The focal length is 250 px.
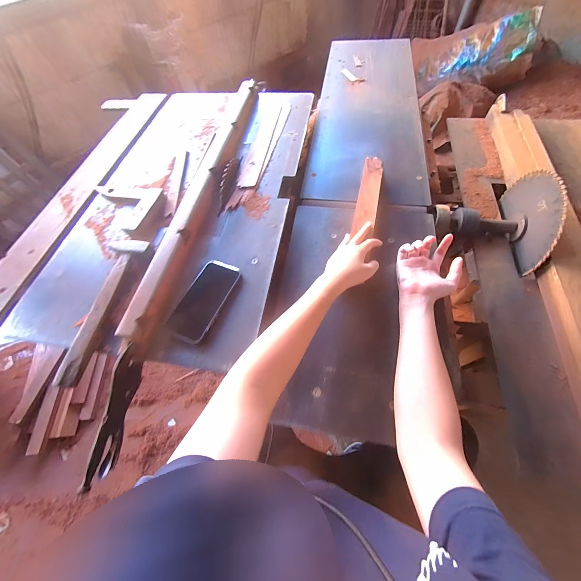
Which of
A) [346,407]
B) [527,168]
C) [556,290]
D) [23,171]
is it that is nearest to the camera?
[346,407]

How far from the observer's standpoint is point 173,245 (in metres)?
0.501

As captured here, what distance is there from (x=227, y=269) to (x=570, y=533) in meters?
1.262

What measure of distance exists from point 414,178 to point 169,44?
1938 millimetres

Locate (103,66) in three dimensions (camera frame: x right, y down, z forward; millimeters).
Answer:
(-1232, -1473, 1675)

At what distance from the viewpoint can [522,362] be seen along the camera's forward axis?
49.7cm

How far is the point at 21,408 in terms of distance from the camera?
1.151 m

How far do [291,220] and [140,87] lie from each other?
6.903 feet

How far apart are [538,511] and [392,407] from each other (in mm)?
916

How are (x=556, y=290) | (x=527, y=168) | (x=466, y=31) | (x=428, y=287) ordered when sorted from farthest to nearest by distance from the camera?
(x=466, y=31) > (x=527, y=168) > (x=556, y=290) > (x=428, y=287)

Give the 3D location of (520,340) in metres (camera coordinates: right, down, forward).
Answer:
(0.456, 0.098, 0.505)

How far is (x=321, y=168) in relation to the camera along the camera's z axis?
708 millimetres

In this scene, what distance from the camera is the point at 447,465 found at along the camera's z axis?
1.002 feet

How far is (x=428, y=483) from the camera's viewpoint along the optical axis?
0.305 metres

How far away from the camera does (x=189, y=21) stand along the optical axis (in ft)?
5.565

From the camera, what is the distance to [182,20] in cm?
165.2

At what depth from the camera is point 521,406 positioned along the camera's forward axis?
0.459 metres

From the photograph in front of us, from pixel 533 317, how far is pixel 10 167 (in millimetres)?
2440

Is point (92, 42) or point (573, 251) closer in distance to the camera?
point (573, 251)

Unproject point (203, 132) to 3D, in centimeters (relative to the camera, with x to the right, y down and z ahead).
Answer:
(-26.5, -48.0, 77.6)

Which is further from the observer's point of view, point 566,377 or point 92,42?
point 92,42

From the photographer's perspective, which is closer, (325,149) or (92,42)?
(325,149)

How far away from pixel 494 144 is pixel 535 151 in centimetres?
11.6
